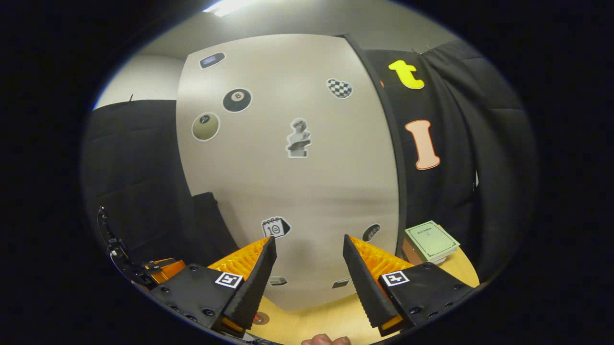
Between the door at column 298, row 182 and the spot at pixel column 430, row 141, the distance is 85.9 centimetres.
Measured point to point, the spot at pixel column 361, row 184 and the spot at pixel column 390, row 109 are 17.9 centimetres apart.
The distance between the lens and the spot at pixel column 306, row 102 is 21.6 centimetres.
The Euclidean distance from the spot at pixel column 306, row 102 to the spot at pixel column 302, row 192 measures 16.1 centimetres.
Relative to the camera, the door at column 298, row 182 sits at a depth of 23.0 centimetres.
Looking at the spot at pixel column 363, row 98 and the spot at pixel column 432, row 229, the camera sits closer to the spot at pixel column 363, row 98.
